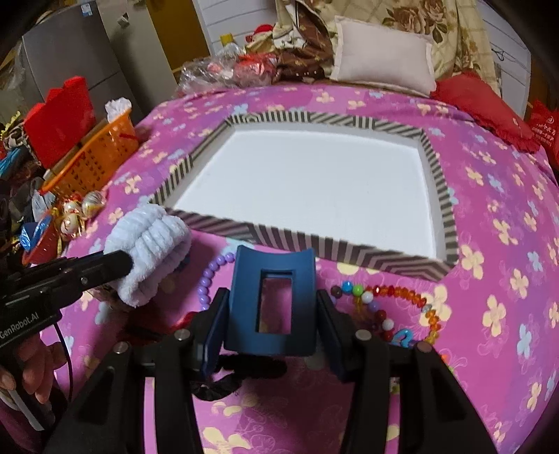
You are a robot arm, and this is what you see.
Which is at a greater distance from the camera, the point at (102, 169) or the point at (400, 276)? Comparing the point at (102, 169) with the point at (400, 276), the object at greater depth is the point at (102, 169).
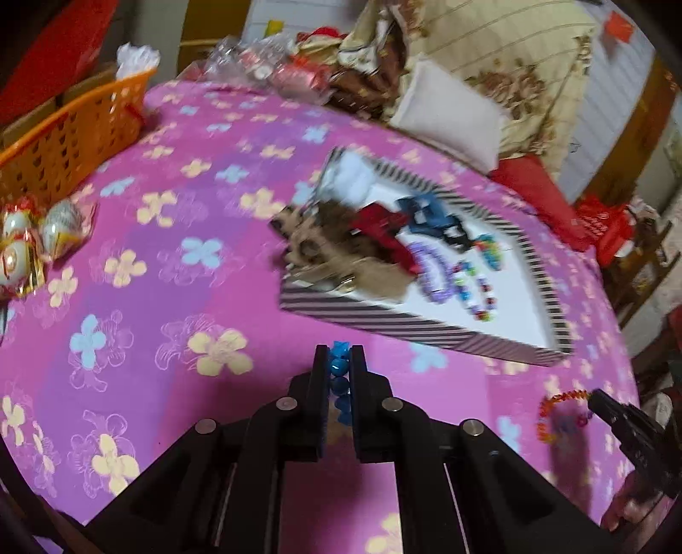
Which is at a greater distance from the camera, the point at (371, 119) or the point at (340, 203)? Comparing the point at (371, 119) with the point at (340, 203), the object at greater depth is the point at (371, 119).
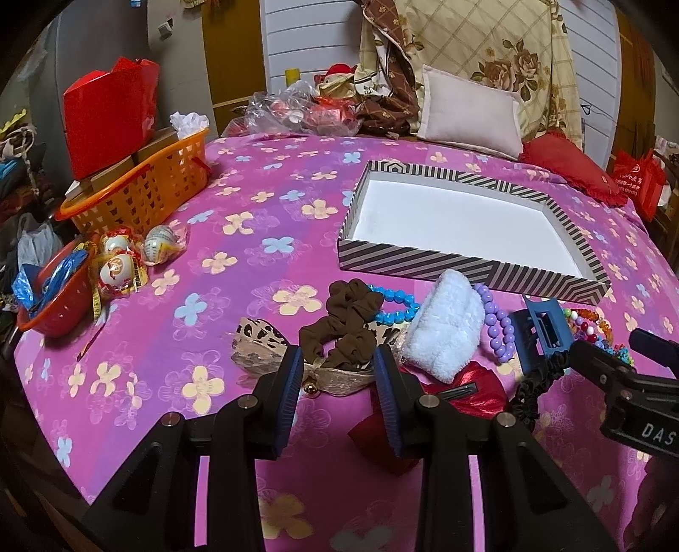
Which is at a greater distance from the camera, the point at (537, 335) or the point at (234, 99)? Comparing the point at (537, 335) with the point at (234, 99), the object at greater depth is the point at (234, 99).
